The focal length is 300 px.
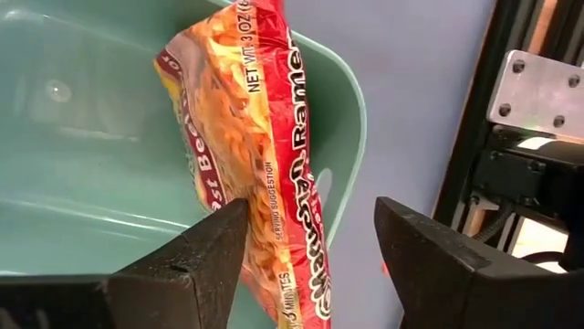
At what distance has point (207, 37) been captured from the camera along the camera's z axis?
9.6 centimetres

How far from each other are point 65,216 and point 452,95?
28.7cm

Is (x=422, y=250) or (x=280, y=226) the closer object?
(x=422, y=250)

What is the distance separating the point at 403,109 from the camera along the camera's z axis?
8.78 inches

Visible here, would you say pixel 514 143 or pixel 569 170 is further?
pixel 514 143

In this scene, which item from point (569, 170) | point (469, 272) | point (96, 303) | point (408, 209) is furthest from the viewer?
point (569, 170)

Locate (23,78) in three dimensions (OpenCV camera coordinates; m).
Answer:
(-0.151, -0.048, 0.171)

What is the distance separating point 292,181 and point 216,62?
0.045m

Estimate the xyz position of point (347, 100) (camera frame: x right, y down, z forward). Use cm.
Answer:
(2.9, -3.0, 14.6)

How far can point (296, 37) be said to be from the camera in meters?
0.130

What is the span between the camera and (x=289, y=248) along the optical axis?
10.5 centimetres

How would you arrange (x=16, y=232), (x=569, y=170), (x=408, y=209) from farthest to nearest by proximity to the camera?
(x=16, y=232) > (x=569, y=170) > (x=408, y=209)

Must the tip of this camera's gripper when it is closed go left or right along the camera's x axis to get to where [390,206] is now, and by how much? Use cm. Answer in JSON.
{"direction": "right", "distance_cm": 2.2}

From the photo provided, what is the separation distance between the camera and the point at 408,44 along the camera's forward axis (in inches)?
8.35

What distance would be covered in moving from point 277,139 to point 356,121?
6.1 cm

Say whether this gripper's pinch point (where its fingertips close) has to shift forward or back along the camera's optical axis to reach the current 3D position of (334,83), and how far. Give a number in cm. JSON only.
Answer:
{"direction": "forward", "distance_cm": 3.7}

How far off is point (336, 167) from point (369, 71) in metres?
0.089

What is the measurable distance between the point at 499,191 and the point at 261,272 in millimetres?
190

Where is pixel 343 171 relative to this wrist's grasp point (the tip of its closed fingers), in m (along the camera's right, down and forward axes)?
(0.018, -0.014, 0.046)

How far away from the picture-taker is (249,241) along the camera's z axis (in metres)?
0.113

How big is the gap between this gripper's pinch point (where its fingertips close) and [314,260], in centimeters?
1.7

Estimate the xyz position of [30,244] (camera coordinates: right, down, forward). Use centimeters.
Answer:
(-17.0, 5.4, 19.8)

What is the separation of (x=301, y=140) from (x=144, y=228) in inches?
6.21

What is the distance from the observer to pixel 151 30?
17.0 centimetres

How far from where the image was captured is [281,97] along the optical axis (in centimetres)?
9.8

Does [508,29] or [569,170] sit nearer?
[569,170]

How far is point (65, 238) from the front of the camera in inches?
7.92
